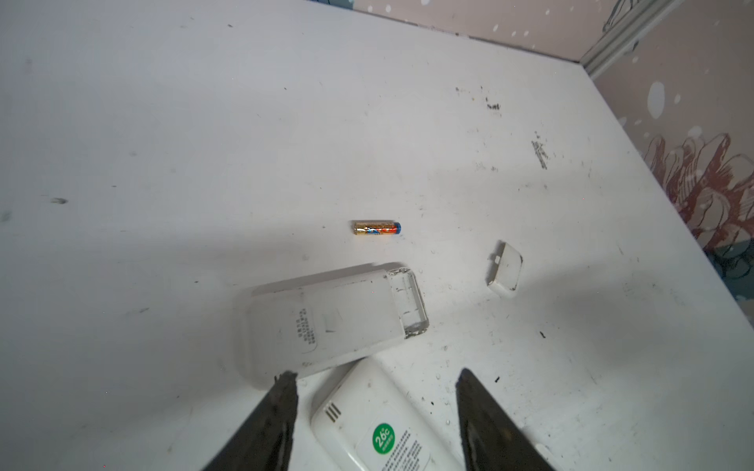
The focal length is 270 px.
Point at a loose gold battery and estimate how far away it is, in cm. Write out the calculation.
Pixel: (376, 228)
Edge pixels: (352, 227), (400, 227)
Apparent span = 400 - 352 = 48 px
Physical span ≈ 4.5 cm
Distance from the camera = focal length * physical span / apparent span = 270 * 4.5 / 48 = 25.3 cm
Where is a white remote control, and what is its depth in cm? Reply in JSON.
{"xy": [367, 424], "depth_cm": 16.5}
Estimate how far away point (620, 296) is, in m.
0.322
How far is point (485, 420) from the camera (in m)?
0.070
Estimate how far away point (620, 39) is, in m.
0.551
